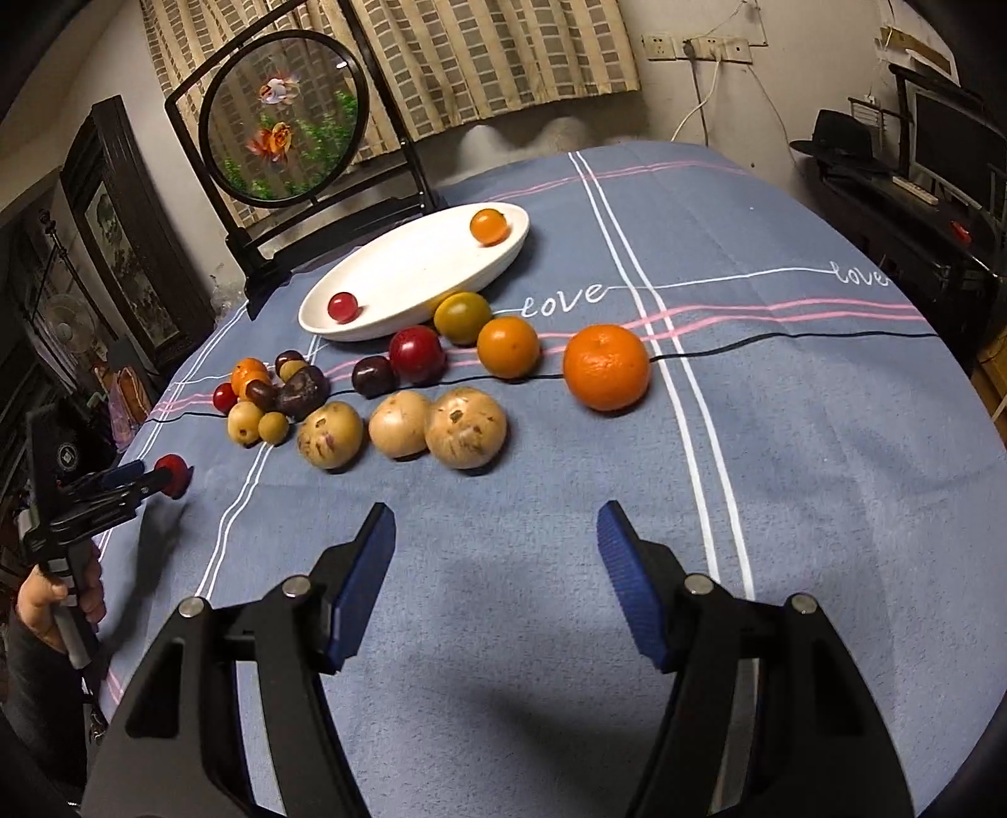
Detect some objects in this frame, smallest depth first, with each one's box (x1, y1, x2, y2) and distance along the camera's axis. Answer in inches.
- orange tomato: [563, 325, 650, 412]; 7.1 in
- small yellow round fruit: [297, 401, 363, 469]; 8.6 in
- orange tomato: [476, 316, 541, 379]; 8.7 in
- dark red round fruit: [389, 326, 447, 384]; 9.8 in
- dark red round fruit: [351, 355, 398, 399]; 10.4 in
- small yellow round fruit: [258, 412, 290, 446]; 10.5 in
- small yellow round fruit: [227, 400, 264, 447]; 10.9 in
- dark red round fruit: [245, 379, 278, 412]; 11.2 in
- orange tomato: [230, 357, 271, 400]; 13.2 in
- dark red round fruit: [212, 382, 238, 415]; 13.4 in
- dark red round fruit: [327, 292, 359, 324]; 13.8 in
- orange tomato: [470, 208, 510, 246]; 13.8 in
- white oval plate: [298, 203, 530, 342]; 15.7 in

